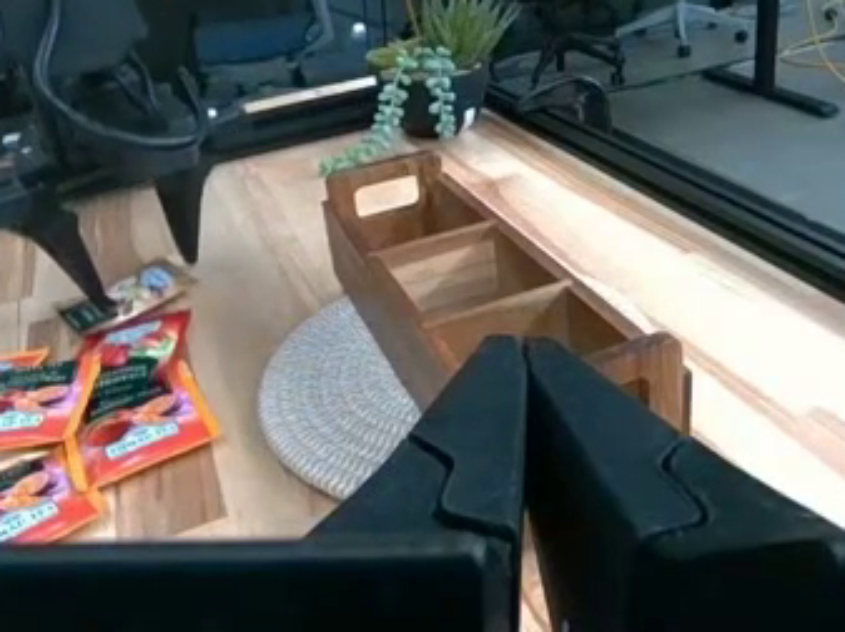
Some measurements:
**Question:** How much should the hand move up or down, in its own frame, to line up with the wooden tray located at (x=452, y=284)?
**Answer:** 0.118 meters down

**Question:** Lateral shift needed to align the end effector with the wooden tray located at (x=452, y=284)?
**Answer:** 0.013 meters left

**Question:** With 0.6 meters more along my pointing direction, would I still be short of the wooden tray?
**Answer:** no

